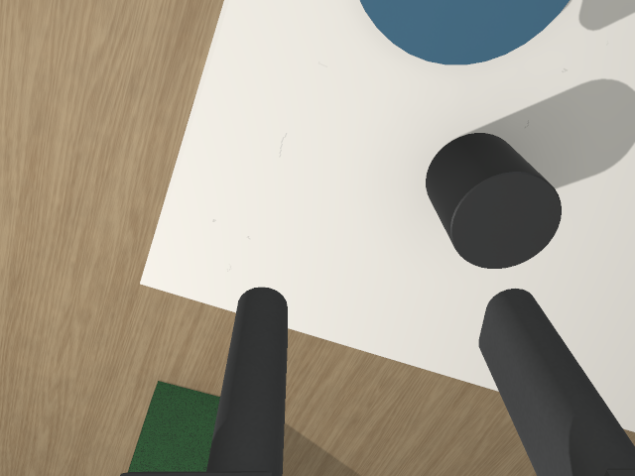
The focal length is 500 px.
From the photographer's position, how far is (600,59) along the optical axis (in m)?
0.208

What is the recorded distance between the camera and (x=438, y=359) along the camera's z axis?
29.0 centimetres

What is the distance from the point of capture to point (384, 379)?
1308 mm

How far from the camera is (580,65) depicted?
0.685ft

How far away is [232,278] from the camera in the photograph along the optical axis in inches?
10.11

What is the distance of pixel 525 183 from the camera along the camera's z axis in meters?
0.186

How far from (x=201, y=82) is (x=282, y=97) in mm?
34

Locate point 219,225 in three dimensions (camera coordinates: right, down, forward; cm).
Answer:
(-4.7, -0.6, 24.1)

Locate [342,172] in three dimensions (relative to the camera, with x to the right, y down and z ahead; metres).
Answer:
(0.012, -0.030, 0.229)

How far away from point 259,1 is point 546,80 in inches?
4.81

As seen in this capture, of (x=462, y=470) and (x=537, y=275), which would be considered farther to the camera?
(x=462, y=470)

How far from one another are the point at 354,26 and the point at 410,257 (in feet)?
0.371

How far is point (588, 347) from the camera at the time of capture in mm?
289

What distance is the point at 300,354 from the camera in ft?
4.120

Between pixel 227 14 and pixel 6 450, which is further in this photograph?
pixel 6 450

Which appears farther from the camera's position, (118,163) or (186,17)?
(118,163)

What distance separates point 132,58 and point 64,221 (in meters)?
0.381
